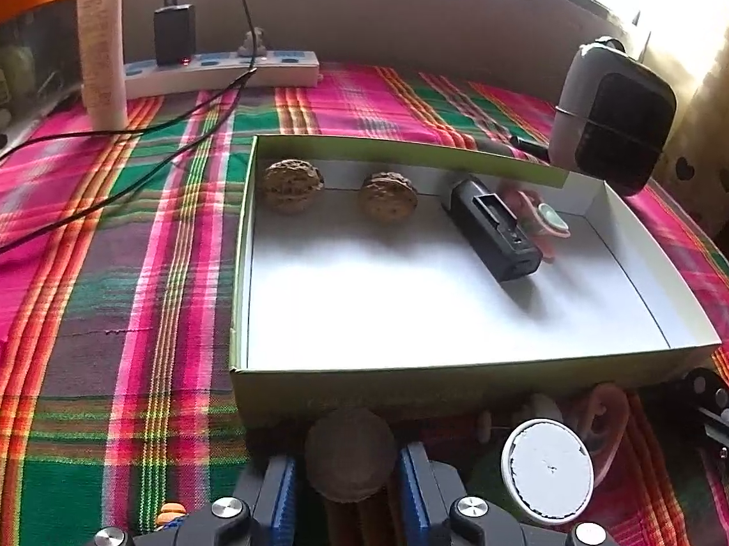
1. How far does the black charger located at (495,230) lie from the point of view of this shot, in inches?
It's 7.3 inches away.
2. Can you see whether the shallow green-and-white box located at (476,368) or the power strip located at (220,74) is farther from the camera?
My answer is the power strip.
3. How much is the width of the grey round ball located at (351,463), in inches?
Around 1.1 inches, I'd say.
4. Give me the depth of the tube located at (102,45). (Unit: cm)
Roughly 19.3 centimeters from the viewpoint.
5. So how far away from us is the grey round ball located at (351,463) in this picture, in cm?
Roughly 11.1 centimeters.
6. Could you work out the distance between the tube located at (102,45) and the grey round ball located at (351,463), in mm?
324 millimeters
